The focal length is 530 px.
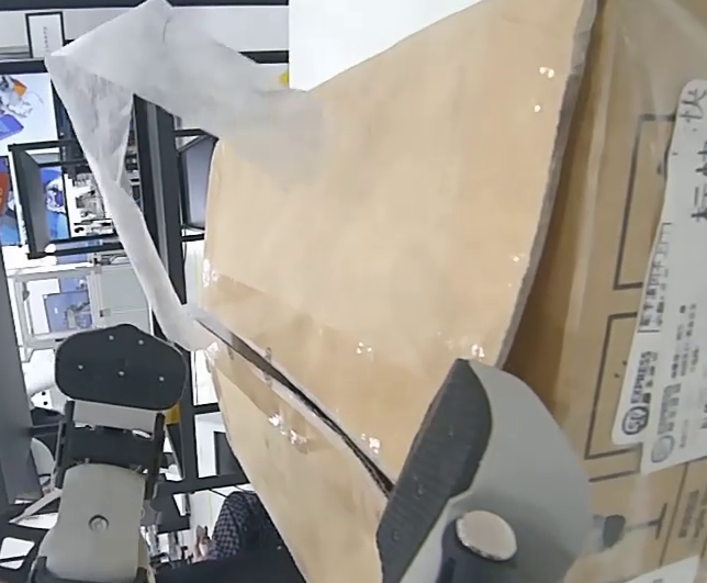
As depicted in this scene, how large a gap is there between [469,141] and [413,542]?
88 millimetres

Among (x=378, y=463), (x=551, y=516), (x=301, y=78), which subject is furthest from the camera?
(x=301, y=78)

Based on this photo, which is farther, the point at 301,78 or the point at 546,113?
the point at 301,78

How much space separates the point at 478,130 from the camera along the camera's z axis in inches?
5.14

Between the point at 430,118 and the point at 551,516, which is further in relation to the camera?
the point at 430,118

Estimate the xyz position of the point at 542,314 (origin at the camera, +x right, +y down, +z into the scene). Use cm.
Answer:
(3.9, 0.6, 12.6)

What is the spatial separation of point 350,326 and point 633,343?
0.231 feet

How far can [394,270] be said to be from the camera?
0.15 meters

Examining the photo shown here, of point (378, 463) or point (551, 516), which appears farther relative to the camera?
point (378, 463)

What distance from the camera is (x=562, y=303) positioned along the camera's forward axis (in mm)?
122

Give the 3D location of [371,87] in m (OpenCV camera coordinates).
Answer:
(0.004, -0.058, 0.167)

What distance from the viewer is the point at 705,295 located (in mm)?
134

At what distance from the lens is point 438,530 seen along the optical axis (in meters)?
0.08

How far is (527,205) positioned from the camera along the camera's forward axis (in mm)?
119

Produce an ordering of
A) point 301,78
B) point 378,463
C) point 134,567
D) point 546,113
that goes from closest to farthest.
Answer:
1. point 546,113
2. point 378,463
3. point 134,567
4. point 301,78

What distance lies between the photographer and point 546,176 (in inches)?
4.54

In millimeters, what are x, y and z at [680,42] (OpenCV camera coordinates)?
(59, -45, 117)

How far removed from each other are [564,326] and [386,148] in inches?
2.60

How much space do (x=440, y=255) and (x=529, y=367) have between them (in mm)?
31

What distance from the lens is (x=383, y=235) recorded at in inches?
6.10

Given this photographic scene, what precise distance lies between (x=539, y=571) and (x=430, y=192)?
0.09 m

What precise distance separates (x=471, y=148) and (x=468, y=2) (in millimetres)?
309

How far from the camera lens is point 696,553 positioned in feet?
0.51
